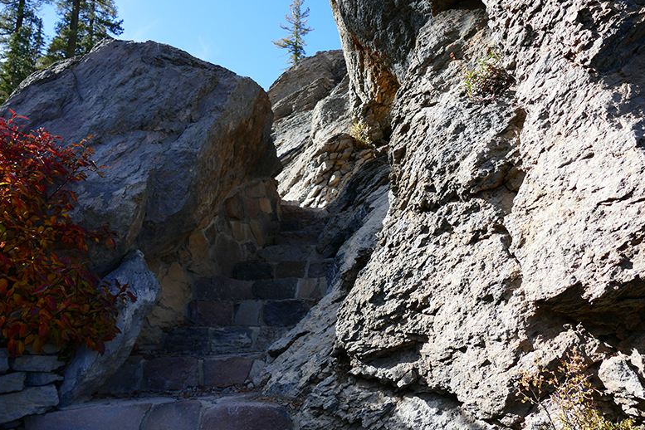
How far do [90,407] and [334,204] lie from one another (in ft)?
13.5

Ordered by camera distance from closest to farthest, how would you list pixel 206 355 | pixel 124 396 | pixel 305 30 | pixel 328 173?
pixel 124 396 < pixel 206 355 < pixel 328 173 < pixel 305 30

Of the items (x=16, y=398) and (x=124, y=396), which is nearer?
(x=16, y=398)

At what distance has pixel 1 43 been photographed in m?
12.6

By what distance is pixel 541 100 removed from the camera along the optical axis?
2.06 meters

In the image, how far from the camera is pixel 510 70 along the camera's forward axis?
239 cm

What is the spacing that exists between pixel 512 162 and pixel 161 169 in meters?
2.76

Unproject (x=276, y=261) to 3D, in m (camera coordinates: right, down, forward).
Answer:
(-0.56, 0.56, 4.77)

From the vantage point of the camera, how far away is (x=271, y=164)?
5.63 m

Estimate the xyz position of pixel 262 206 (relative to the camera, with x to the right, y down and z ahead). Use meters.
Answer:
(-0.82, -0.12, 5.44)

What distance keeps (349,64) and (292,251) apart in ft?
12.6

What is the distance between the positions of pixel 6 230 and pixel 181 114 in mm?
1865

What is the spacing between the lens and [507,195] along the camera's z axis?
2.09 metres

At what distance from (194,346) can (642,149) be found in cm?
332

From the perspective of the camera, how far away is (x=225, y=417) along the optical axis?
2413mm

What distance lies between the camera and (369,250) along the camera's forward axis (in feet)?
10.6

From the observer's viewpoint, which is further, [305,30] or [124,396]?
[305,30]

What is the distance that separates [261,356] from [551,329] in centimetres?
226

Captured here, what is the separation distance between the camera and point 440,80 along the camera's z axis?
293 cm

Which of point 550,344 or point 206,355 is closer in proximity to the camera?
point 550,344

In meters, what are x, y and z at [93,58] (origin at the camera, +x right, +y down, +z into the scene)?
(-2.35, -1.61, 4.08)

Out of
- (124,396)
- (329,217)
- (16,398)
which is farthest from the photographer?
(329,217)

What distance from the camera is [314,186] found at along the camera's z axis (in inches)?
324
